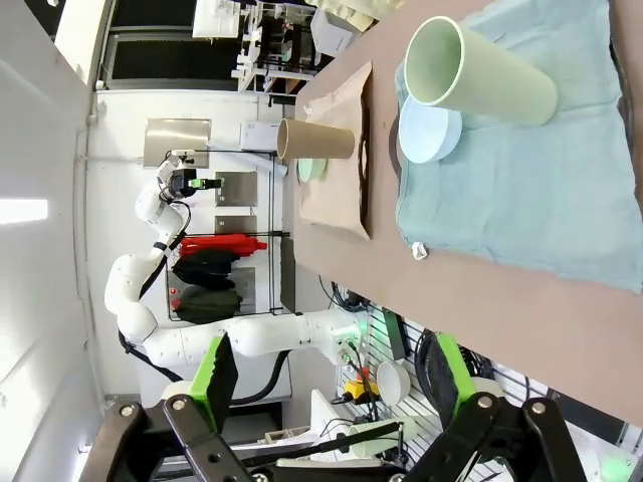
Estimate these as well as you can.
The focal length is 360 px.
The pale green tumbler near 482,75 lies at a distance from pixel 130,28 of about 15 ft.
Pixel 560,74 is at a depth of 1 ft.
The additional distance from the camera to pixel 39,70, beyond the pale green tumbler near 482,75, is 5 ft.
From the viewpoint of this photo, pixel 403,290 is 2 ft away.
